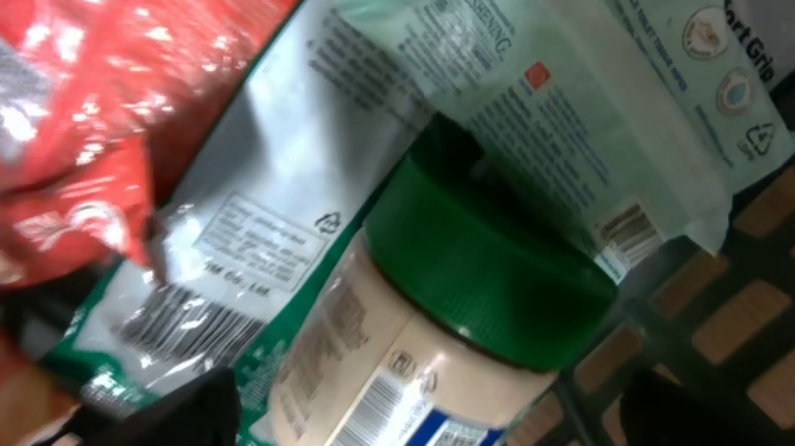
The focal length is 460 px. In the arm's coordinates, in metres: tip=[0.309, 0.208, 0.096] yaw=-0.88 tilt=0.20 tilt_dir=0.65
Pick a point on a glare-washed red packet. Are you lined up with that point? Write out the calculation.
Glare-washed red packet: at (53, 227)
Going straight down, the gripper lands at: (422, 392)
Offset right in the picture ≈ -0.096 m
Offset up in the picture ≈ 0.028 m
Picture right, in the arm's axes = (cos(yaw), sin(yaw)) = (cos(-0.88), sin(-0.88)) = (0.637, -0.771)
Picture up, in the arm's axes = (-sin(yaw), cos(yaw)) = (0.771, 0.637)
Move = offset right * picture right + offset up * picture up = -0.096 * (0.637, -0.771) + 0.028 * (0.771, 0.637) = (-0.040, 0.092) m
Target = tip + move = (0.309, 0.208) + (-0.040, 0.092) = (0.269, 0.300) m
Distance to move = sqrt((-0.040)^2 + 0.092^2) = 0.100 m
Lined up (within 0.02 m)? 0.100 >= 0.02, so no
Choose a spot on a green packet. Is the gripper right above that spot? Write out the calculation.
Green packet: at (593, 77)
Going straight down, the gripper lands at: (422, 392)
Offset right in the picture ≈ 0.041 m
Offset up in the picture ≈ 0.066 m
Picture right, in the arm's axes = (cos(yaw), sin(yaw)) = (cos(-0.88), sin(-0.88)) = (0.637, -0.771)
Picture up, in the arm's axes = (-sin(yaw), cos(yaw)) = (0.771, 0.637)
Move = offset right * picture right + offset up * picture up = 0.041 * (0.637, -0.771) + 0.066 * (0.771, 0.637) = (0.077, 0.010) m
Target = tip + move = (0.309, 0.208) + (0.077, 0.010) = (0.386, 0.218) m
Distance to move = sqrt(0.077^2 + 0.010^2) = 0.078 m
Lined up (within 0.02 m)? 0.078 >= 0.02, so no
